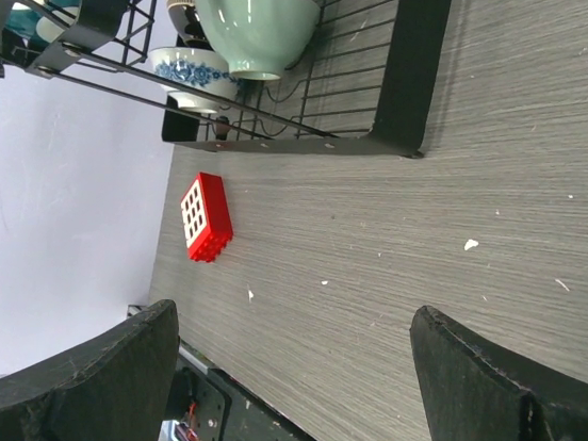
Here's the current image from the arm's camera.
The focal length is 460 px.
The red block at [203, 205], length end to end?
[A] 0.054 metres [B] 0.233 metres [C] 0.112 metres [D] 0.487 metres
C

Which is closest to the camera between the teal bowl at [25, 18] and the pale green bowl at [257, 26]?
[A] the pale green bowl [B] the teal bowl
B

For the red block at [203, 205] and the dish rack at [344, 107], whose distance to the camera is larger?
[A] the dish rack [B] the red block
B

